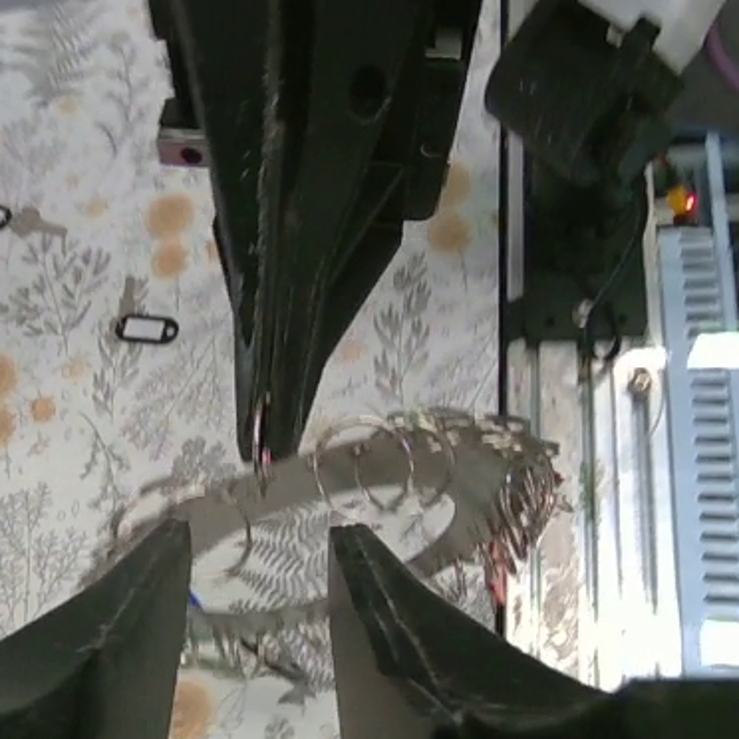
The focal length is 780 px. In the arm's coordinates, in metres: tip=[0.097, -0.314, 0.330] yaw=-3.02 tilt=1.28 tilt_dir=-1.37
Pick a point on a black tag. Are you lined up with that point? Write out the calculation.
Black tag: pixel (151, 330)
Going straight down, the gripper lands at: (403, 682)
Gap right in the image ≈ -0.162 m
Gap up in the image ≈ 0.247 m
Image right, in the arm's axes = (cos(yaw), sin(yaw)) = (cos(-3.02), sin(-3.02)) = (-0.993, -0.121)
Image up, in the arm's axes = (-sin(yaw), cos(yaw)) = (0.121, -0.993)
Move = gap right * image right + gap up * image up = -0.162 * (-0.993, -0.121) + 0.247 * (0.121, -0.993) = (0.191, -0.226) m
Goal = tip + move = (0.097, -0.314) + (0.191, -0.226) = (0.288, -0.540) m
Length of the move = sqrt(0.191^2 + (-0.226)^2) = 0.296 m
Lined up (within 0.02 m)? 0.296 >= 0.02, so no
